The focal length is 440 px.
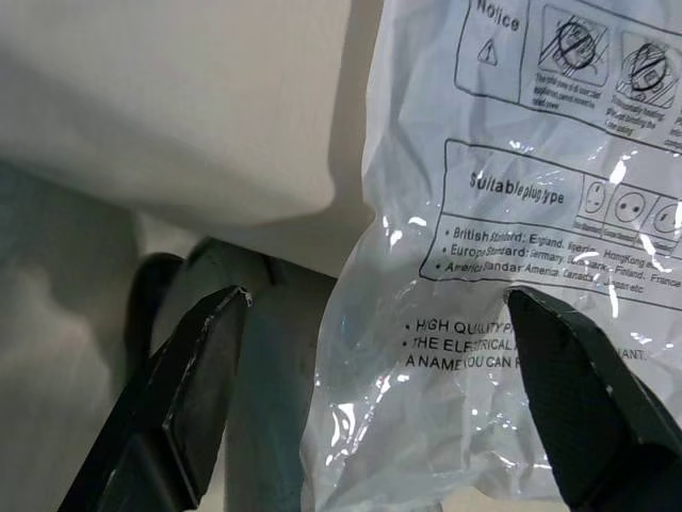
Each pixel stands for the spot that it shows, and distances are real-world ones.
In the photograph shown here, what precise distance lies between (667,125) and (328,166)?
9.6 centimetres

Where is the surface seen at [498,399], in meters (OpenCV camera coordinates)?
(0.042, 0.040, 0.120)

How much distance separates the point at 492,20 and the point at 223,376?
99mm

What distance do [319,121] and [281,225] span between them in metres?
0.036

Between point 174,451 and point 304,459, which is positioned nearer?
point 174,451

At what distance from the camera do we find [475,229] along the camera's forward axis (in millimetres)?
107

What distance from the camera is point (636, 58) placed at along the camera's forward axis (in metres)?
0.114

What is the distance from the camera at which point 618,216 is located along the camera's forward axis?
0.385ft

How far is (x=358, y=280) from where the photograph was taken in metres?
0.109

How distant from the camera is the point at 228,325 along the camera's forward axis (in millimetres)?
95

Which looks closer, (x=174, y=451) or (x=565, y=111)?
(x=174, y=451)

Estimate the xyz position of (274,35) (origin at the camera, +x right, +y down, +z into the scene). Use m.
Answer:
(-0.016, -0.047, 0.093)

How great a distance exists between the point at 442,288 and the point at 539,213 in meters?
0.031

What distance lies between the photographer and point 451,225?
10.5 cm

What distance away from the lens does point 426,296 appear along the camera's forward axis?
0.109m

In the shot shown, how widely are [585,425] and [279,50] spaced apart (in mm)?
98

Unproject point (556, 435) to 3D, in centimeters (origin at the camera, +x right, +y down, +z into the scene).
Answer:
(4.3, 3.7, 8.8)

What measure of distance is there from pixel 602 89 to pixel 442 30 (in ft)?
0.155

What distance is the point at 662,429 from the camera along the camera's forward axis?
0.068m

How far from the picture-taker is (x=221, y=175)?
0.115 meters

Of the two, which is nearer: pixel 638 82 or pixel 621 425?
pixel 621 425
